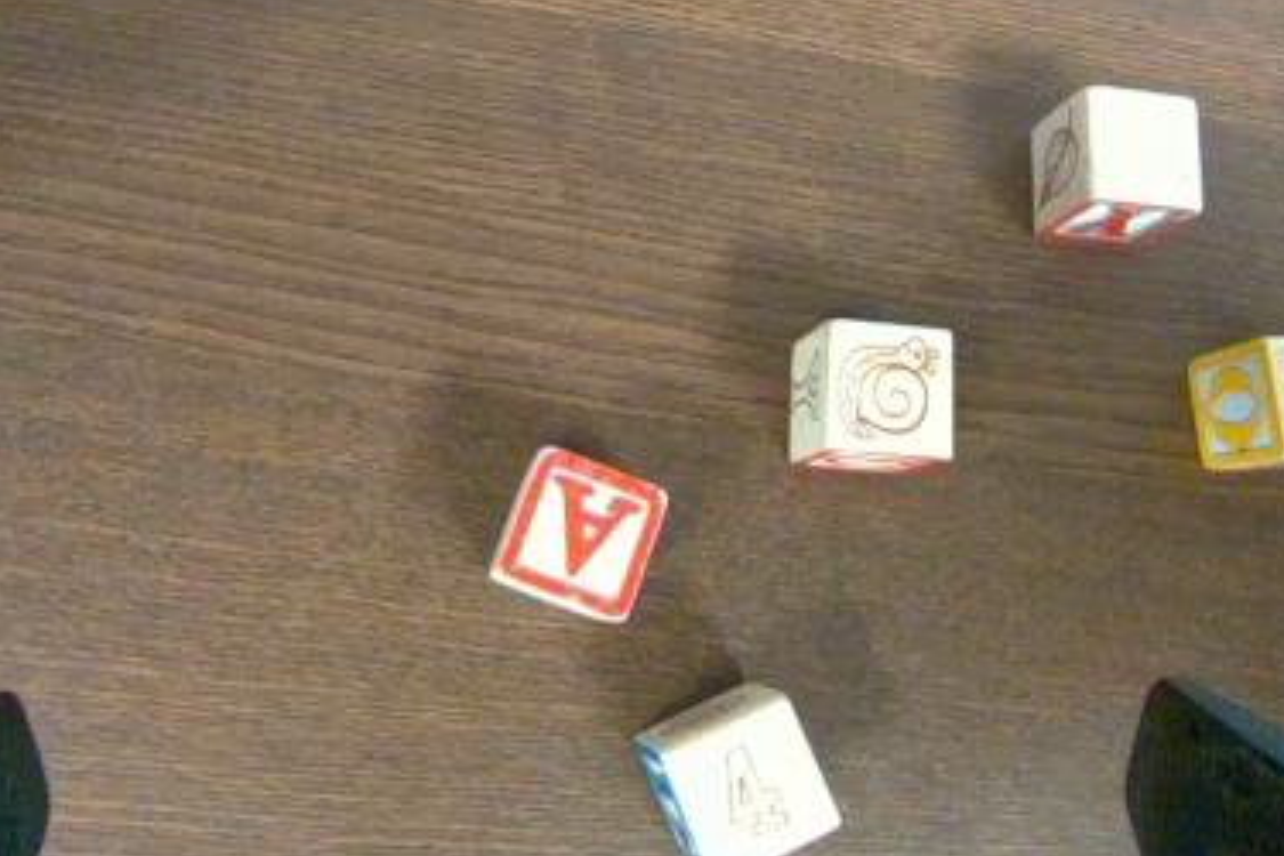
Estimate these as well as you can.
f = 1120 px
Would a ruler show the snail-print block at 871,368 as wider than 8.9 cm? Reply YES or NO.

NO

Estimate the red-faced cube at 580,535's real width, not how big it looks in the image. Reply in plain English.

Around 3.1 cm across.

What's the z-distance of the red-faced cube at 580,535 from the camera? Reply in plain English.

Somewhere near 24.2 cm.

Estimate depth: the snail-print block at 871,368. Reply in plain English.

25.9 cm, roughly.

